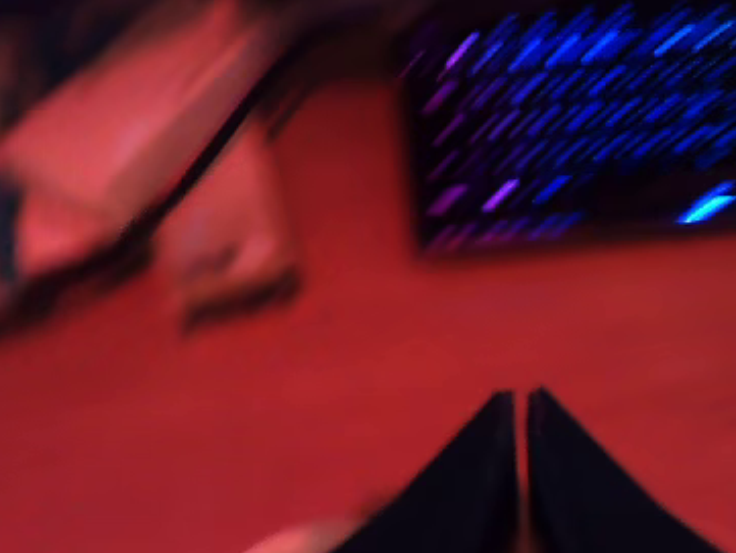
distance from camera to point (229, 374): 0.449 meters
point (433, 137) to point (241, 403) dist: 0.161 meters
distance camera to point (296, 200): 0.519 meters
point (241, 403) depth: 0.438 meters
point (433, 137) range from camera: 0.474 meters
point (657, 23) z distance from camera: 0.482 meters
